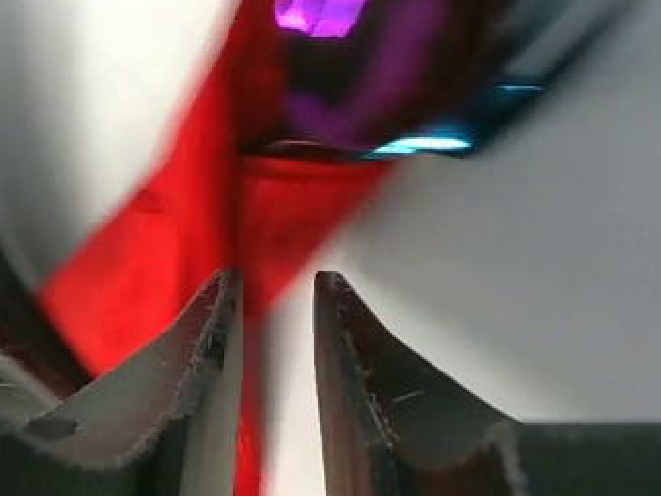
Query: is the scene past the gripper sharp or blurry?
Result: blurry, looks like motion blur
Query: please estimate depth for the spot seen at (432, 142)
Result: 12.3 cm
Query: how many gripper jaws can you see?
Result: two
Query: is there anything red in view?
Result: Yes, there's a bright red area on the left side, running up toward the top.
Query: How far into the scene is the spot at (293, 116), counting from the camera?
Result: 12.9 cm
Query: Depth estimate for the spot at (469, 97), please.
Result: 11.4 cm
